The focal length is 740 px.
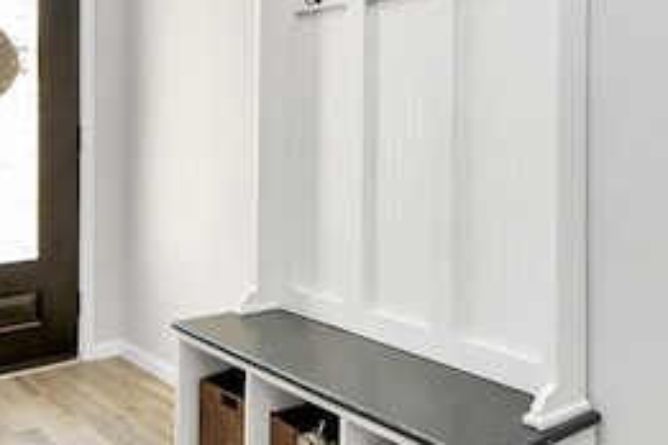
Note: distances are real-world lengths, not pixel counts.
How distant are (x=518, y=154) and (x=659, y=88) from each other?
38cm

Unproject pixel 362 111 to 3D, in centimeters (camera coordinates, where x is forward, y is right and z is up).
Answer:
(217, 8, 34)

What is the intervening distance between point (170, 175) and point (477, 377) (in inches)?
66.5

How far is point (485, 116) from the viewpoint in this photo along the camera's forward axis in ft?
6.19

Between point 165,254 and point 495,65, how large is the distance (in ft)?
6.07

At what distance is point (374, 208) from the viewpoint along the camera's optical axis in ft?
7.22

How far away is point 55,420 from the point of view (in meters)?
2.79

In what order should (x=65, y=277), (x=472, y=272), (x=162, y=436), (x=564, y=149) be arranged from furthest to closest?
(x=65, y=277), (x=162, y=436), (x=472, y=272), (x=564, y=149)

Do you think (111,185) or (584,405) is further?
(111,185)

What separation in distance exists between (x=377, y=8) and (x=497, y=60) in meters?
0.45

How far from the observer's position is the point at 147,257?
10.9 ft

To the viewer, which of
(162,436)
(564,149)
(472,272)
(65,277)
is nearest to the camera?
(564,149)

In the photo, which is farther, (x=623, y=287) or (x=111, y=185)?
(x=111, y=185)

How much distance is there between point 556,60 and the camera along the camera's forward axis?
1.60 meters

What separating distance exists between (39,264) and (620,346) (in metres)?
2.48

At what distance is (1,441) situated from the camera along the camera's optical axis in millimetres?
2624

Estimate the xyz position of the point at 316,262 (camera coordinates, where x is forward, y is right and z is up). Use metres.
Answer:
(2.40, -0.06, -0.11)

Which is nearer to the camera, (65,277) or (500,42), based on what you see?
(500,42)

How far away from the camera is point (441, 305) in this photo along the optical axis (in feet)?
6.60

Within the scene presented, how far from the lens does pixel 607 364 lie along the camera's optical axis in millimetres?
1720

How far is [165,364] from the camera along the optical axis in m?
3.24

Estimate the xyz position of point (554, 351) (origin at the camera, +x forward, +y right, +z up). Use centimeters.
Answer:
(168, 47, -27)

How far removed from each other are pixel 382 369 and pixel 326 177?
646 millimetres
